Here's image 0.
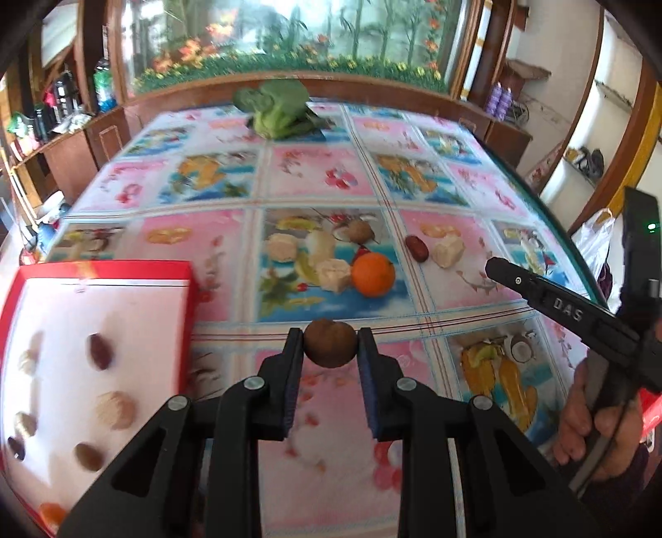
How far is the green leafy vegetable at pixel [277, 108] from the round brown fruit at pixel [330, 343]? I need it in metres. 0.355
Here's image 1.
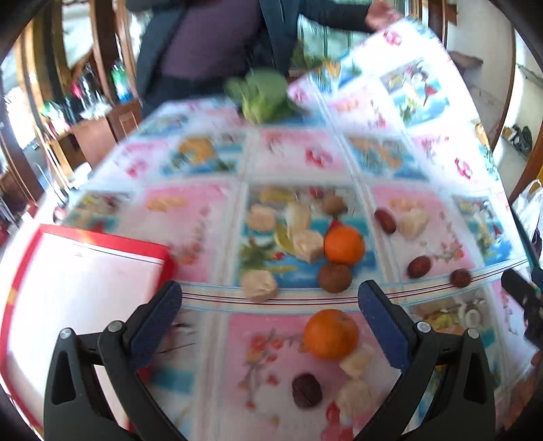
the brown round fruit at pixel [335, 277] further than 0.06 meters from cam Yes
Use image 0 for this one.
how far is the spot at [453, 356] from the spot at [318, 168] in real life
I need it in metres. 0.266
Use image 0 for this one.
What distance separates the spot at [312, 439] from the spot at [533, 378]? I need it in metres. 0.200
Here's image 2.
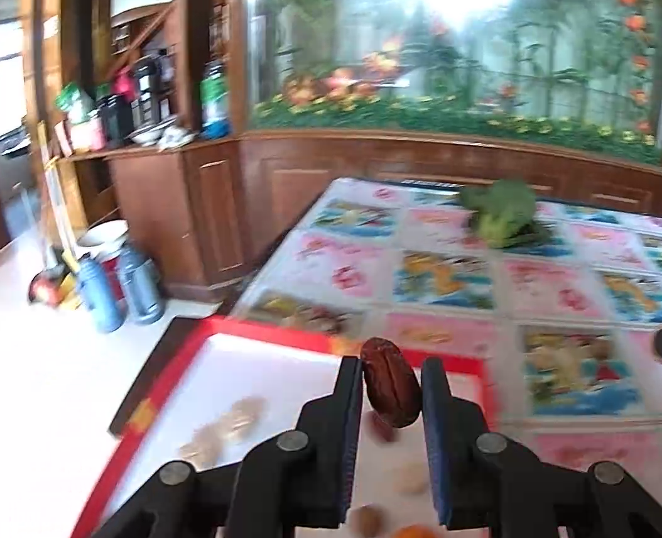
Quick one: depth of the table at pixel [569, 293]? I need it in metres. 0.423
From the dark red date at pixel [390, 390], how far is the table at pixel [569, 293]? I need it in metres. 0.422
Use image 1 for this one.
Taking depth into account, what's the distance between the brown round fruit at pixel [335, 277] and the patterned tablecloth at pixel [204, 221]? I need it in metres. 0.137
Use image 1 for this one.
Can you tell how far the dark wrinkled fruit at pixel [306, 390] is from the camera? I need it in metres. 0.095
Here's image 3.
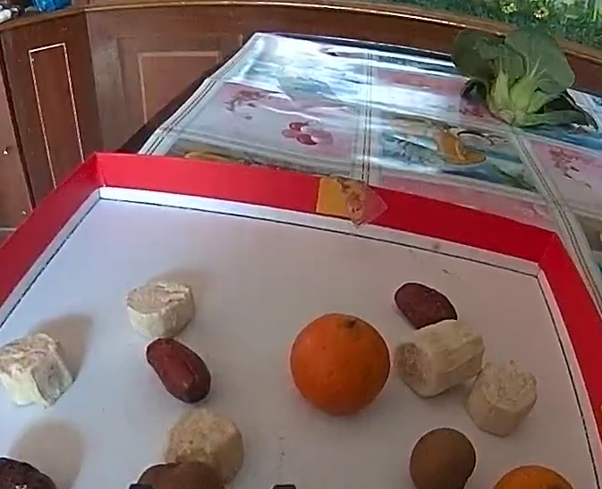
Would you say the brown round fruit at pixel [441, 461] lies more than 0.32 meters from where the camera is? No
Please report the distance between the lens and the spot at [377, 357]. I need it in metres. 0.178
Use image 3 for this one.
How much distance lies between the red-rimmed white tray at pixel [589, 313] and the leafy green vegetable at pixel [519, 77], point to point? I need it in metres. 0.343
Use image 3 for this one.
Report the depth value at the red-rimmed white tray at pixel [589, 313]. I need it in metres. 0.229
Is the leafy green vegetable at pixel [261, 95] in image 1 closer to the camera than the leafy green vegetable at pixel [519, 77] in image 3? Yes
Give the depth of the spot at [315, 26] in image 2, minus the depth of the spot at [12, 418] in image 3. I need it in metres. 1.078
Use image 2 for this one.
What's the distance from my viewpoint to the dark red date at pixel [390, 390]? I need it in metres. 0.110
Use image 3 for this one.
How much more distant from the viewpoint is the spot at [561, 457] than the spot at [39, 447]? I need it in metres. 0.028
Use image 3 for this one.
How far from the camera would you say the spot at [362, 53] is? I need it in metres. 0.685
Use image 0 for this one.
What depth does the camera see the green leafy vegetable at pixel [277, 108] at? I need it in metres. 0.318
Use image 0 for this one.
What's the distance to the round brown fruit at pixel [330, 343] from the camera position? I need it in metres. 0.109
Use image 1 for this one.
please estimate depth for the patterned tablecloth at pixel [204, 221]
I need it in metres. 0.205
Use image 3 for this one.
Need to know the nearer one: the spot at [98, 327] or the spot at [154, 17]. spot at [98, 327]
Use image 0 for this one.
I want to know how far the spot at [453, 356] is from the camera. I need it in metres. 0.174
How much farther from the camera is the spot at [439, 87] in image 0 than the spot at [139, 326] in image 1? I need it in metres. 0.955
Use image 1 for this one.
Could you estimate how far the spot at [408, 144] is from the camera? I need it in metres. 0.316
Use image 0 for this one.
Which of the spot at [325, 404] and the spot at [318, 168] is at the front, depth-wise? spot at [325, 404]
